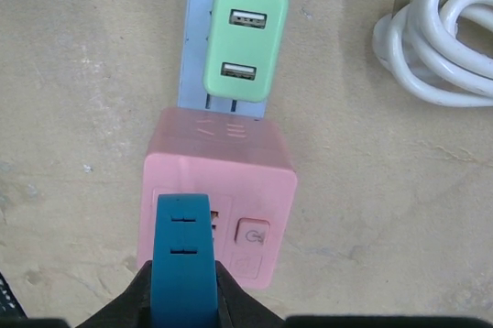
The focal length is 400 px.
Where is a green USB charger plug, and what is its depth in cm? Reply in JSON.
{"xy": [249, 3], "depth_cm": 13.4}
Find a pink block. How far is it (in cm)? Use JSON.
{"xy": [216, 156], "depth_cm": 15.1}
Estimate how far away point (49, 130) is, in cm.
24.1
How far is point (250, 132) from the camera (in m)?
0.18
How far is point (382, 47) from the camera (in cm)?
18.2
